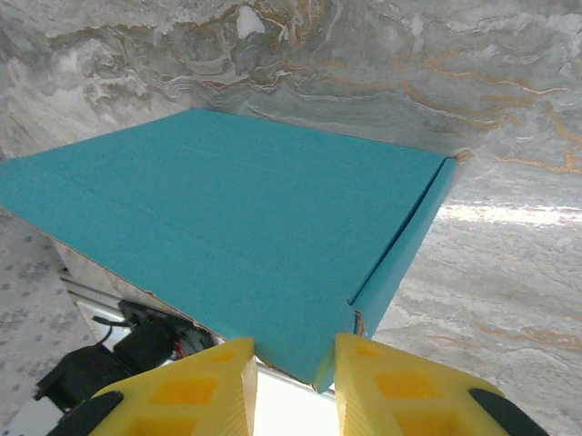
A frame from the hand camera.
- the point at [165, 351] vs the point at [401, 131] nearer camera: the point at [401, 131]
- Euclidean the point at [70, 326]–the point at [47, 42]: 0.559 meters
- the point at [58, 234] z distance from camera: 0.135 meters
- dist the point at [192, 312] to the point at [401, 131]: 0.155 meters
- camera-to-point at [47, 42] distance: 0.348 meters
